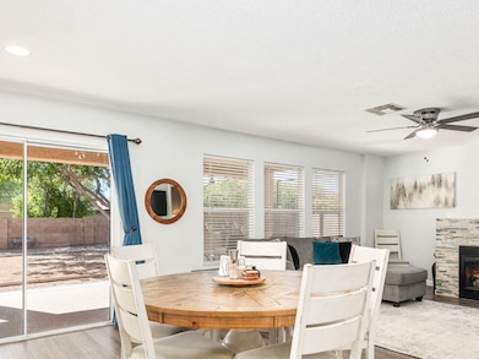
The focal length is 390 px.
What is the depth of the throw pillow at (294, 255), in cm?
559.8
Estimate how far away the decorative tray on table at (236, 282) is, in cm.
257.2
